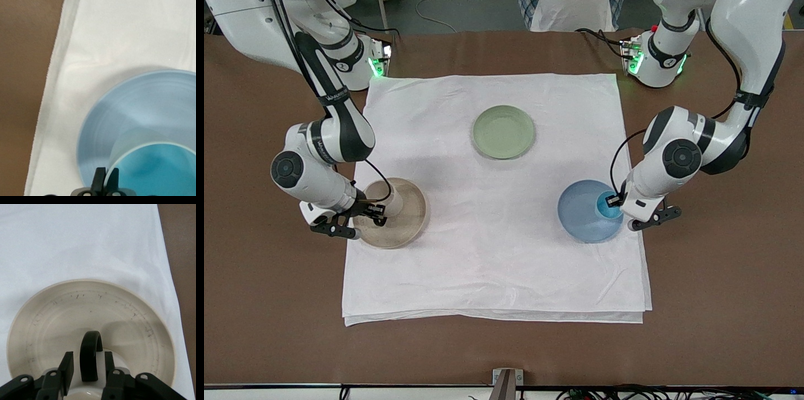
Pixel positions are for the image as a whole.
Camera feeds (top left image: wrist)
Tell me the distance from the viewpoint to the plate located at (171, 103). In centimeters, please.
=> 22.1
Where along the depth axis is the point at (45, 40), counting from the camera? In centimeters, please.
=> 23.2
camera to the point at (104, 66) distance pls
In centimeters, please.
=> 22.8
